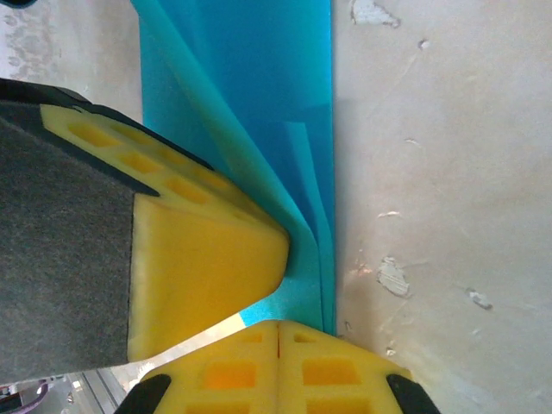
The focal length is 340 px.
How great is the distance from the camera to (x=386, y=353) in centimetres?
7.4

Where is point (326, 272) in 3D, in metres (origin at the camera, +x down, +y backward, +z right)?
(0.015, -0.082, 0.012)

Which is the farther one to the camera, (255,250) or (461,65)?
(255,250)

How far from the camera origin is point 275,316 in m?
0.096

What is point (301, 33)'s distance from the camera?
0.079 meters

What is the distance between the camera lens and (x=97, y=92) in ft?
0.599

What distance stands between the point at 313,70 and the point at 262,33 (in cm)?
2.0

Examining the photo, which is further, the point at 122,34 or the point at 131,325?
the point at 122,34

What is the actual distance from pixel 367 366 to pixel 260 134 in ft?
0.202

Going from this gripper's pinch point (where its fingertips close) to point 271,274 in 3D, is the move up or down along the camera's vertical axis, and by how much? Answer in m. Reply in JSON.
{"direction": "up", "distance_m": 0.020}

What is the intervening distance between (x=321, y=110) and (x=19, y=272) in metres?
0.068

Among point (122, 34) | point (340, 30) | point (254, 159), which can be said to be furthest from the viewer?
point (122, 34)

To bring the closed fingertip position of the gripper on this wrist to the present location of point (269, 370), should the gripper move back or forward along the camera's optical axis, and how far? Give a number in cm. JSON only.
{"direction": "back", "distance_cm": 2.8}

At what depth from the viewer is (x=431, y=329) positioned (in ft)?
0.218

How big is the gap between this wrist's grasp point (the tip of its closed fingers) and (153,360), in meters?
0.104

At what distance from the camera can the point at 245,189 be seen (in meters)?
0.099

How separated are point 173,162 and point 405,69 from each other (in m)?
0.060

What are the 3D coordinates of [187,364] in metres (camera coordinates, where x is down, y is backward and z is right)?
(0.031, -0.068, -0.018)

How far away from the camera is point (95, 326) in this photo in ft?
0.211

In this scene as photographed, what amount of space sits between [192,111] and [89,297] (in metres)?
0.073

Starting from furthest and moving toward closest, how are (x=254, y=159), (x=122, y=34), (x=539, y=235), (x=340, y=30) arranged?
(x=122, y=34) > (x=254, y=159) > (x=340, y=30) > (x=539, y=235)

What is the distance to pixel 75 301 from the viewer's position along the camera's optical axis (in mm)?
63

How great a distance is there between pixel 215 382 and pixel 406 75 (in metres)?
0.072

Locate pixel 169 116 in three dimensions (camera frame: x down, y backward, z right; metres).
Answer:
(-0.035, -0.127, -0.040)

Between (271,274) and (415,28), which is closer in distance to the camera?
(415,28)

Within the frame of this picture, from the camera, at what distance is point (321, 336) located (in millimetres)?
80

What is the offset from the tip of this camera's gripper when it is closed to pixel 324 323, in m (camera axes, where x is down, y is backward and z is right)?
(-0.007, 0.009, 0.011)
